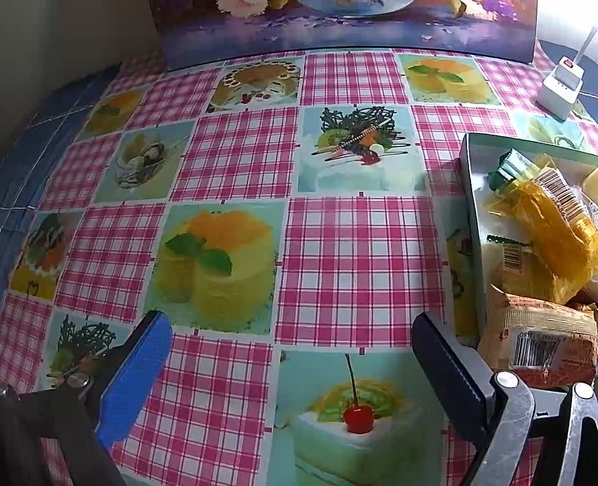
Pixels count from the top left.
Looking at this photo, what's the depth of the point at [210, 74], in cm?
38.9 centimeters.

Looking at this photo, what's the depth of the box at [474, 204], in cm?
20.2 centimeters.

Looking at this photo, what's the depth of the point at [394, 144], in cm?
27.7 centimeters.

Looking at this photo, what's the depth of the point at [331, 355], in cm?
20.0 centimeters.

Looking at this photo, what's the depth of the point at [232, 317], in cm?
22.2 centimeters.

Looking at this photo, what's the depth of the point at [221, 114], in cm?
33.4 centimeters.

